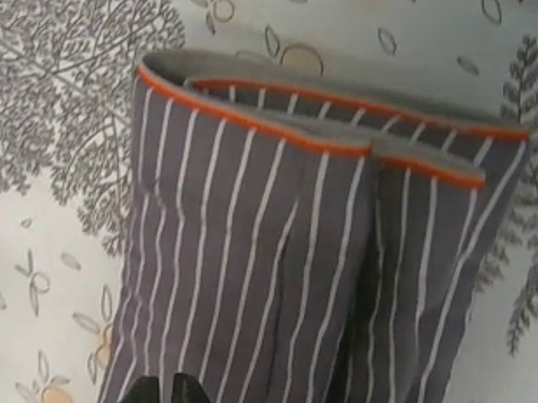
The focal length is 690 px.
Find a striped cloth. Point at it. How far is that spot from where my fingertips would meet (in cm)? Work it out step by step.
Where the fingertips would meet: at (165, 391), depth ~ 14.9 cm
Striped cloth: at (313, 225), depth ~ 13.6 cm
Ahead = object depth - fingertip depth = 13.6 - 14.9 = -1.3 cm
Right of the fingertips ~ 2.9 cm
Down from the fingertips ~ -3.4 cm
Straight-line distance = sqrt(ahead**2 + right**2 + down**2) = sqrt((-1.3)**2 + 2.9**2 + (-3.4)**2) = 4.7 cm
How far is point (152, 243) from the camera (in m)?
0.168
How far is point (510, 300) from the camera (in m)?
0.156
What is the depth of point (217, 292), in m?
0.157
